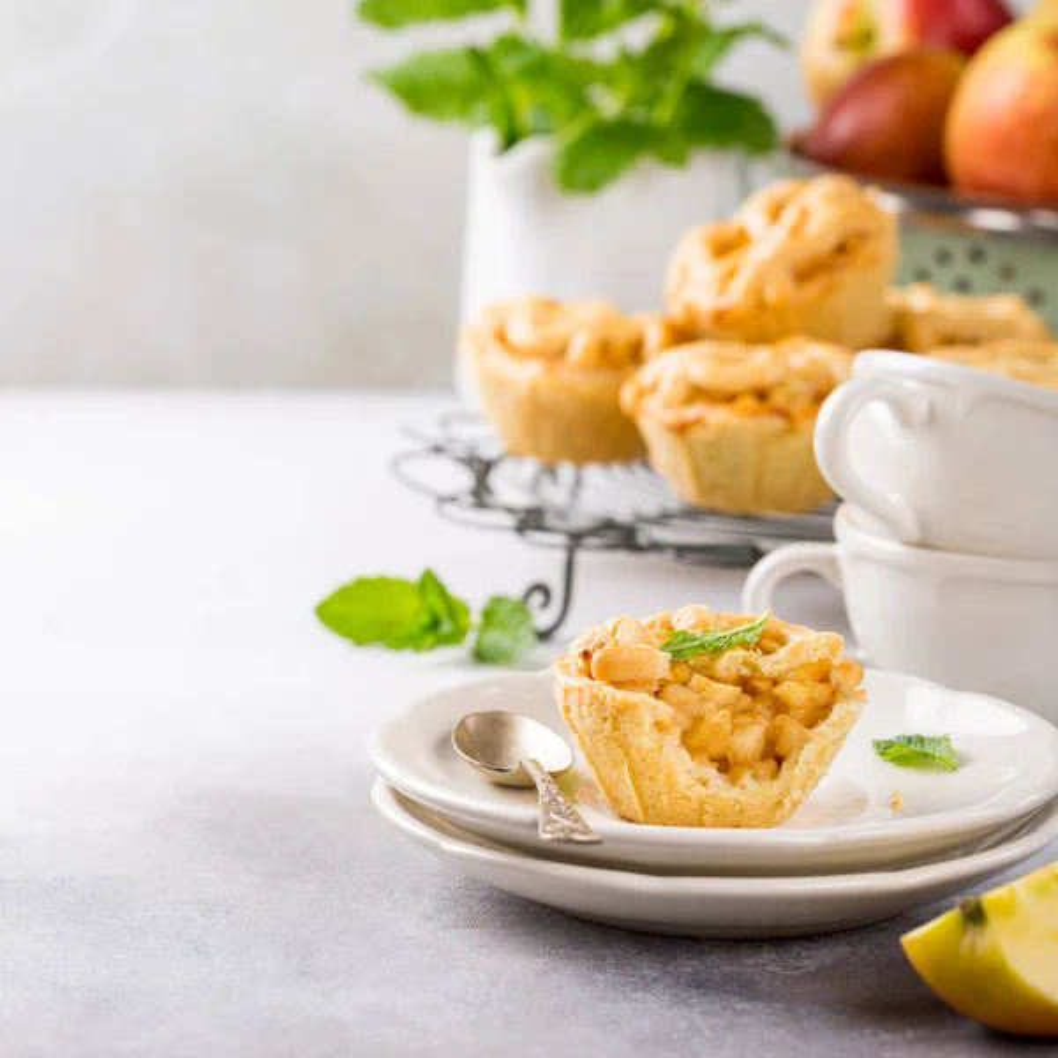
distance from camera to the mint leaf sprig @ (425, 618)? Roughly 82.1cm.
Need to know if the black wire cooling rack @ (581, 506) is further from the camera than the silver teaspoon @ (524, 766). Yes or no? Yes.
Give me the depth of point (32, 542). Roughly 95.6cm.
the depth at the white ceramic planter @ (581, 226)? Roughly 113.9cm.
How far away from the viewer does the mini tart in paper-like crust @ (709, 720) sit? Roughly 63.0cm.
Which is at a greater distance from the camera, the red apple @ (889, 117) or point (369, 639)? The red apple @ (889, 117).
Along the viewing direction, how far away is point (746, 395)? Roughly 87.7cm.
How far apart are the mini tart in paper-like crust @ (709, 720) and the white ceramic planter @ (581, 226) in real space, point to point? Roughly 53.5cm.
